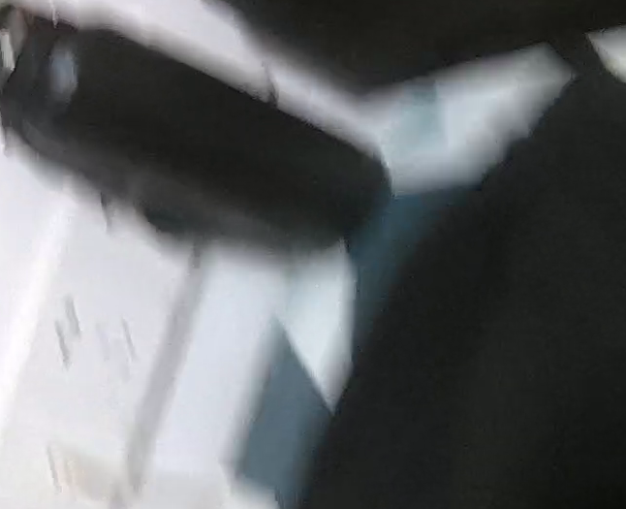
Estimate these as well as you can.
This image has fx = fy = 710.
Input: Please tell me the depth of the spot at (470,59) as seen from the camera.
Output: roughly 39.3 cm
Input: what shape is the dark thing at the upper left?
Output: long with rounded ends
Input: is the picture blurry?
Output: yes, it's quite blurry.
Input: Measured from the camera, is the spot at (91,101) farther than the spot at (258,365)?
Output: no
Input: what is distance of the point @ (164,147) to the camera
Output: roughly 37.6 cm
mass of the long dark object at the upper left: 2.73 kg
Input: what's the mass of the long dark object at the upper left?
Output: its mass is 2.73 kg.
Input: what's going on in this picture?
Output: it's a blurry close-up of a long dark rounded object at the upper left, with pale and blue-grey patches and a big black area on the right.
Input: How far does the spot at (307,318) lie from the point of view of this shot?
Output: roughly 44.6 cm
